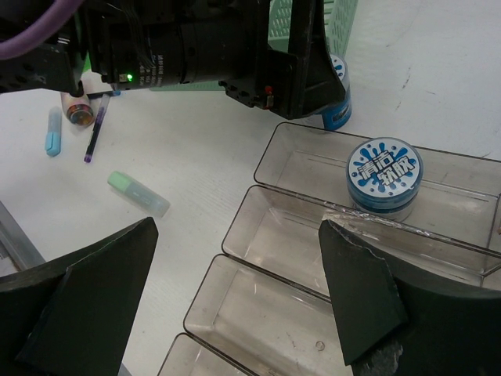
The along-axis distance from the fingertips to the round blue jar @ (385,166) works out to 0.107 metres.
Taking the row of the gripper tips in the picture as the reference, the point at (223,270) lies below it.
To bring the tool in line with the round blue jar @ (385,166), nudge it right.
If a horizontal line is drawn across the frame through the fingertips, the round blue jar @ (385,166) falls above it.
